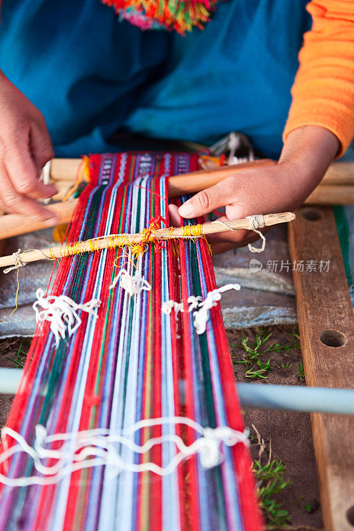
Euclidean the knotted thread at pixel x=200, y=305–the small green plant at pixel x=262, y=350:
20 centimetres
the small green plant at pixel x=262, y=350 observed depth:
73 centimetres
the white yarn loop at pixel x=62, y=312 depth value:
56 centimetres
true width of the small green plant at pixel x=262, y=350:
6 centimetres
true width of the white yarn loop at pixel x=62, y=312:
5 centimetres
